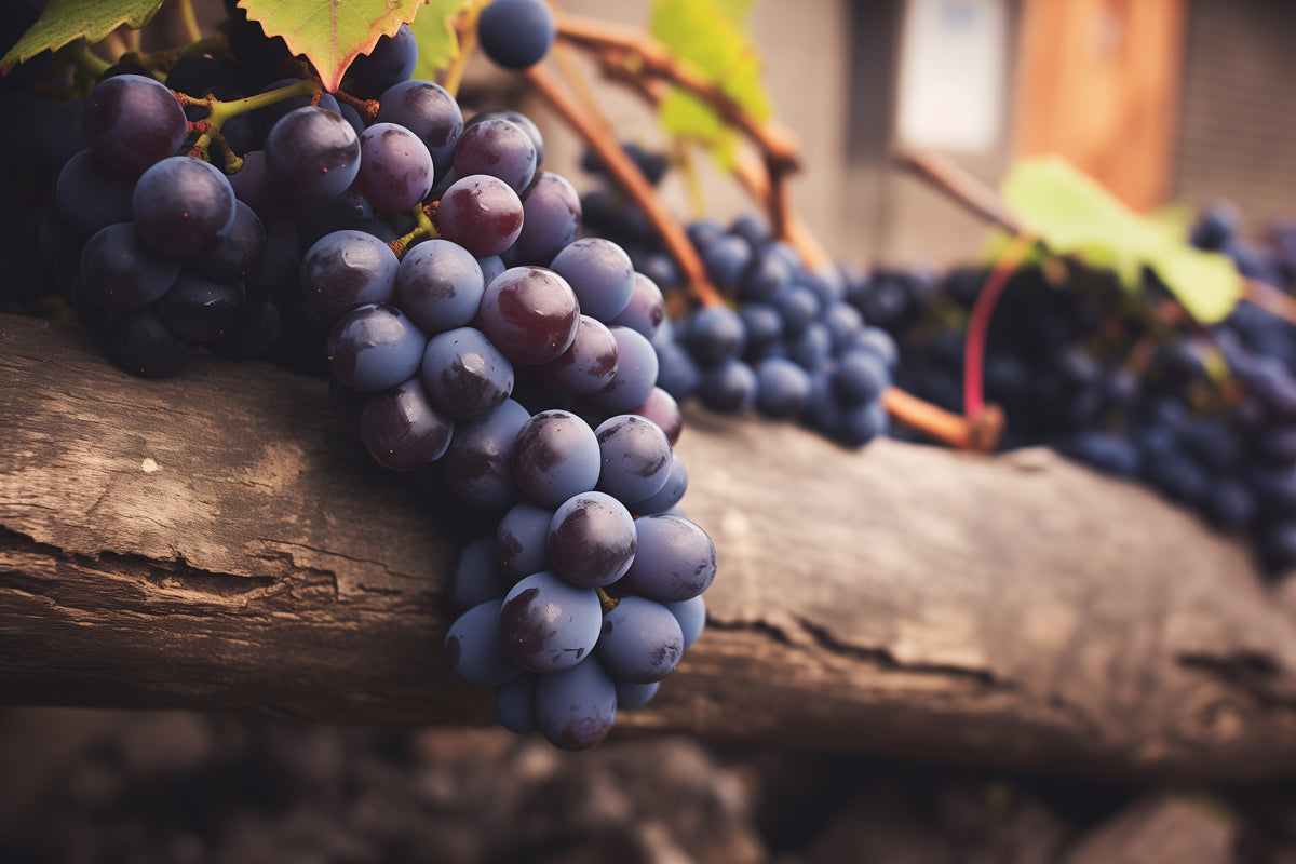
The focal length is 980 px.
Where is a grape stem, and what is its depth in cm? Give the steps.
Position in the image: (630, 184)
Edge pixels: (537, 65), (720, 304)
Size in pixels = sqrt((720 - 537)^2 + (304 - 65)^2) = 301 px
Actual size: about 7.6 cm
Depth = focal length * actual size / size in pixels = 980 * 7.6 / 301 = 24.7 cm
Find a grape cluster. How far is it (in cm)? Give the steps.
Position in the image: (758, 323)
Edge pixels: (584, 167), (888, 427)
Size in pixels = sqrt((888 - 584)^2 + (427 - 167)^2) = 400 px
Actual size: about 10.4 cm
Depth = focal length * actual size / size in pixels = 980 * 10.4 / 400 = 25.5 cm
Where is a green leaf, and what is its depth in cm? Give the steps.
Position in the image: (1119, 234)
Edge pixels: (1004, 177), (1238, 299)
Size in pixels = sqrt((1238 - 1004)^2 + (299 - 177)^2) = 264 px
Actual size: about 8.4 cm
Depth = focal length * actual size / size in pixels = 980 * 8.4 / 264 = 31.2 cm
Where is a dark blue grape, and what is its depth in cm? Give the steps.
Position in the image: (550, 623)
Edge pixels: (499, 629), (602, 617)
Size in pixels = sqrt((602 - 499)^2 + (629 - 617)^2) = 104 px
Actual size: about 1.6 cm
Depth = focal length * actual size / size in pixels = 980 * 1.6 / 104 = 15.1 cm
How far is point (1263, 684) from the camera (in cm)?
29.4
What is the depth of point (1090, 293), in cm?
32.5
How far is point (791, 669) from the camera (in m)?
0.235
